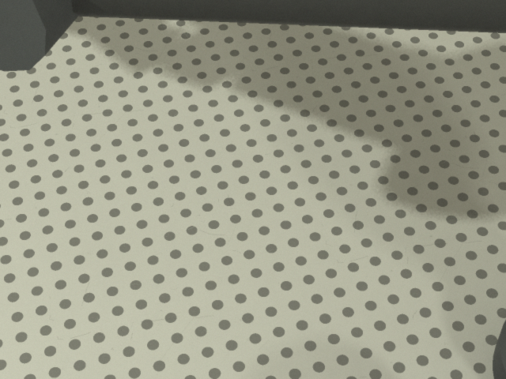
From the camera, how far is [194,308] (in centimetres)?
68.7

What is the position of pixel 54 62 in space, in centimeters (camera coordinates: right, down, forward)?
(-16.5, -10.6, 83.7)

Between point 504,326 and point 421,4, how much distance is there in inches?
11.93

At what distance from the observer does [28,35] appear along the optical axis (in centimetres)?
44.1

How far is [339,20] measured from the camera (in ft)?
1.379

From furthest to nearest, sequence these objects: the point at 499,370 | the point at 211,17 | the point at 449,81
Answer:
the point at 449,81, the point at 499,370, the point at 211,17

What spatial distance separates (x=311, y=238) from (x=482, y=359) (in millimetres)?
147

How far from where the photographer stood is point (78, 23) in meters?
0.866

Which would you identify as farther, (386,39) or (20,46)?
(386,39)

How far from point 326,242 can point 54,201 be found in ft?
0.671

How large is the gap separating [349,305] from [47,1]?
0.340 metres

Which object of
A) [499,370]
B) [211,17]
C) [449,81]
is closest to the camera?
[211,17]

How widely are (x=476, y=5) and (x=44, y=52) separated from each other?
0.188m

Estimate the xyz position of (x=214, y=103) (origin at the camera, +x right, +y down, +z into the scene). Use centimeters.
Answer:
(-3.1, -6.9, 80.5)

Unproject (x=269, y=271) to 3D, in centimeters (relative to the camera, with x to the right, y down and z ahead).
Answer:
(1.1, 5.7, 70.5)

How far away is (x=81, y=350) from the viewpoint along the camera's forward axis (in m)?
0.668

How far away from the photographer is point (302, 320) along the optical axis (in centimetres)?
68.0

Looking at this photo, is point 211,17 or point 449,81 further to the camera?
point 449,81

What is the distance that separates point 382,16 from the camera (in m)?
0.412

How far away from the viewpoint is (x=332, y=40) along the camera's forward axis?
849mm

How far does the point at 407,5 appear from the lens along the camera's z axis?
40.1 cm

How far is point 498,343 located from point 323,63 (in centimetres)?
29.6
